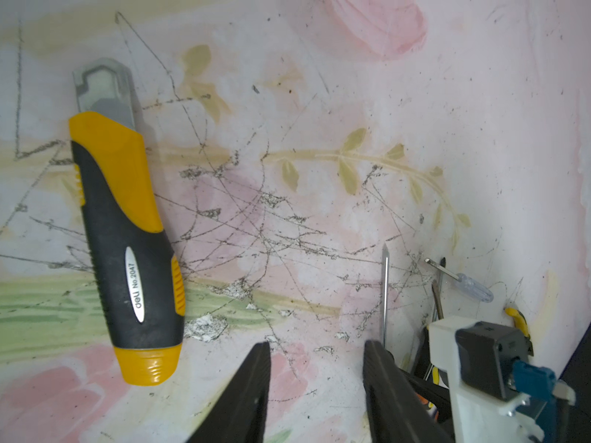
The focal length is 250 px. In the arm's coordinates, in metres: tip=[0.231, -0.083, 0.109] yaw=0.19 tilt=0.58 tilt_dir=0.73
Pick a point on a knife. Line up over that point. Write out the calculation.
Knife: at (129, 246)
Where the gripper would land: (252, 269)
Gap right in the picture ~ -0.065 m
Gap up in the picture ~ 0.031 m
Picture right, in the arm's axes = (cos(yaw), sin(yaw)) = (cos(0.19), sin(0.19)) = (0.982, 0.189)
Picture up, in the arm's axes = (-sin(yaw), cos(yaw)) = (-0.189, 0.982)
Move = gap right * picture right + gap up * picture up = -0.065 * (0.982, 0.189) + 0.031 * (-0.189, 0.982) = (-0.070, 0.018) m
Goal = tip + move = (0.231, -0.083) + (-0.070, 0.018) = (0.161, -0.065) m
Distance to move = sqrt((-0.070)**2 + 0.018**2) = 0.072 m
Lined up to begin with (within 0.02 m)? 0.072 >= 0.02, so no
